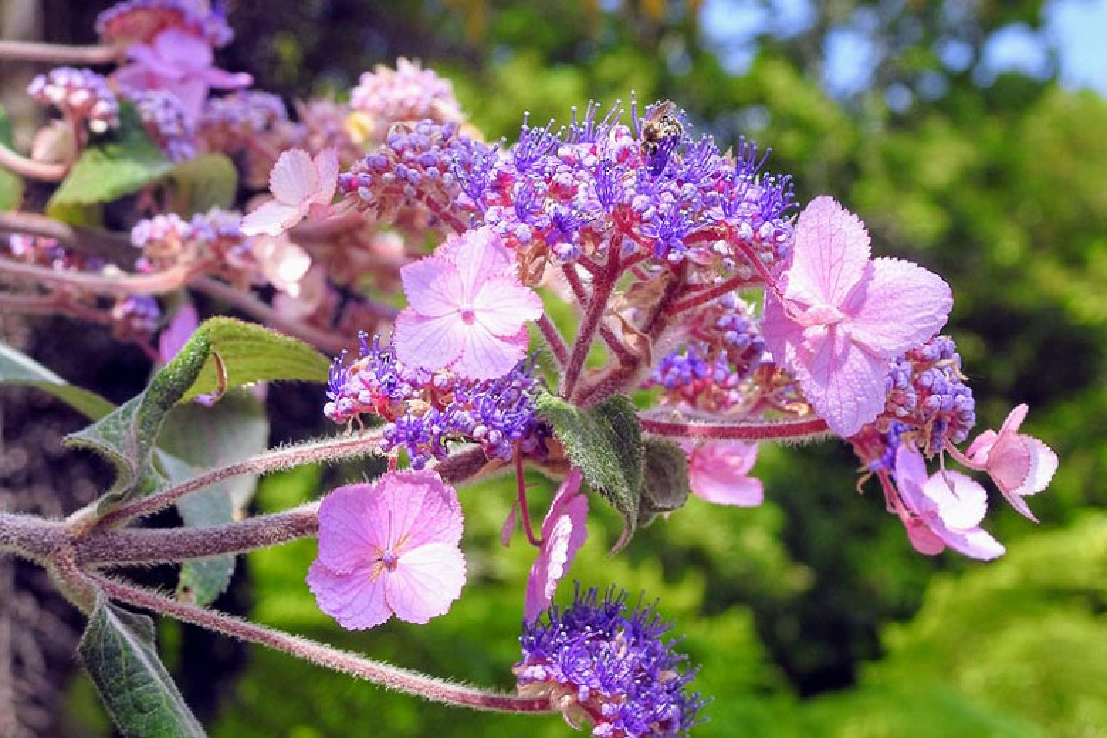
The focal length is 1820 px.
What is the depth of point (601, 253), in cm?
31.2
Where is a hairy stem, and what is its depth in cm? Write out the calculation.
Pixel: (322, 652)
Endpoints: (92, 579), (548, 711)
Size in the image = √((548 − 92)² + (711 − 579)²) = 475 px
Actual size ≈ 8.1 cm
Depth = focal length × actual size / size in the image = 1820 × 8.1 / 475 = 31.0 cm
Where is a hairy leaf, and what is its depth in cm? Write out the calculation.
Pixel: (602, 450)
Endpoints: (548, 393), (636, 525)
Size in the image = √((636 − 548)² + (525 − 393)²) = 159 px
Actual size ≈ 2.6 cm
Depth = focal length × actual size / size in the image = 1820 × 2.6 / 159 = 29.8 cm
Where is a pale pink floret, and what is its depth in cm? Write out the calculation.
Pixel: (847, 315)
Endpoints: (839, 205), (850, 434)
Size in the image = √((850 − 839)² + (434 − 205)²) = 229 px
Actual size ≈ 3.8 cm
Depth = focal length × actual size / size in the image = 1820 × 3.8 / 229 = 30.2 cm
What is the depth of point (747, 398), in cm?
35.8
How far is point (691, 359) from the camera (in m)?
0.359
